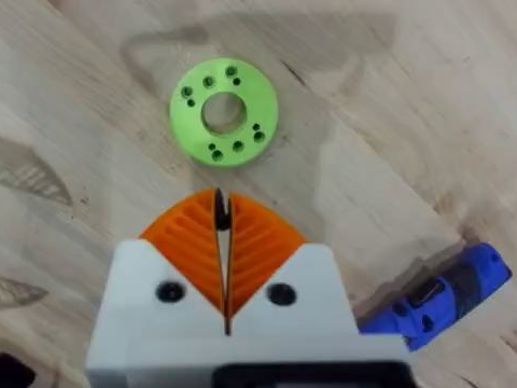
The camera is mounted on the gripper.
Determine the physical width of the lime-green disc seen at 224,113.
About 0.087 meters.
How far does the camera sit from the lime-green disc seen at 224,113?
Looks like 0.333 meters.
